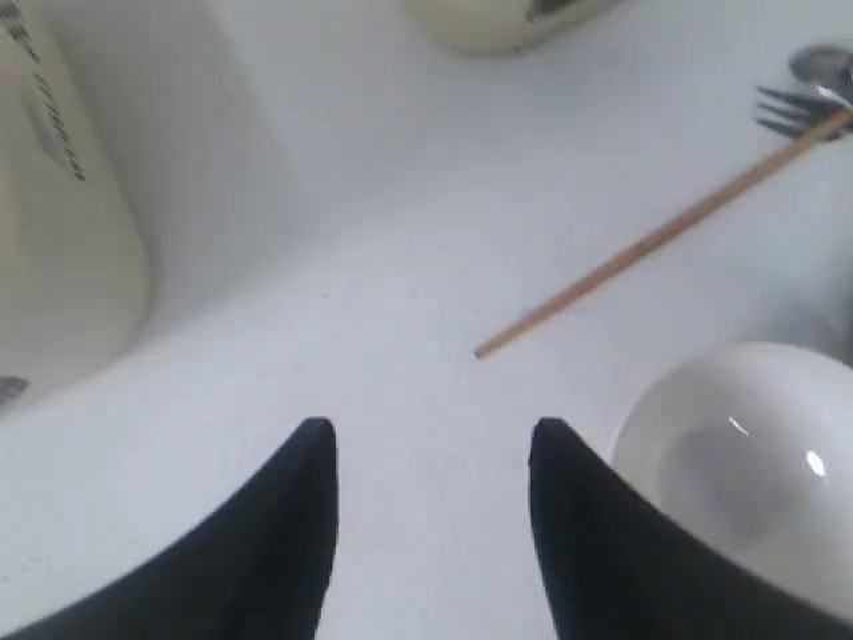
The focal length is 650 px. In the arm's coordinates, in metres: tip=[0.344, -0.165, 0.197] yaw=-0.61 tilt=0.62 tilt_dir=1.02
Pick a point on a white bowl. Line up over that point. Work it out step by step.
White bowl: at (736, 446)
Spot straight below the gripper: (443, 466)
Error right in the picture ~ 0.122 m
Error up in the picture ~ 0.009 m
Picture right, in the arm's axes = (cos(yaw), sin(yaw)) = (cos(-0.61), sin(-0.61)) = (0.820, -0.573)
Picture up, in the arm's axes = (-sin(yaw), cos(yaw)) = (0.573, 0.820)
Move = error right * picture right + error up * picture up = 0.122 * (0.820, -0.573) + 0.009 * (0.573, 0.820) = (0.105, -0.063) m
Target = tip + move = (0.344, -0.165) + (0.105, -0.063) = (0.449, -0.228) m
Length of the move = sqrt(0.105**2 + (-0.063)**2) = 0.122 m
Lined up before moving (within 0.02 m)? 0.122 >= 0.02, so no
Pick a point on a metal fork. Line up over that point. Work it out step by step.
Metal fork: at (801, 112)
Spot straight below the gripper: (443, 466)
Error right in the picture ~ 0.174 m
Error up in the picture ~ 0.168 m
Picture right, in the arm's axes = (cos(yaw), sin(yaw)) = (cos(-0.61), sin(-0.61)) = (0.820, -0.573)
Picture up, in the arm's axes = (-sin(yaw), cos(yaw)) = (0.573, 0.820)
Move = error right * picture right + error up * picture up = 0.174 * (0.820, -0.573) + 0.168 * (0.573, 0.820) = (0.239, 0.038) m
Target = tip + move = (0.344, -0.165) + (0.239, 0.038) = (0.583, -0.127) m
Length of the move = sqrt(0.239**2 + 0.038**2) = 0.242 m
Lined up before moving (within 0.02 m)? 0.242 >= 0.02, so no
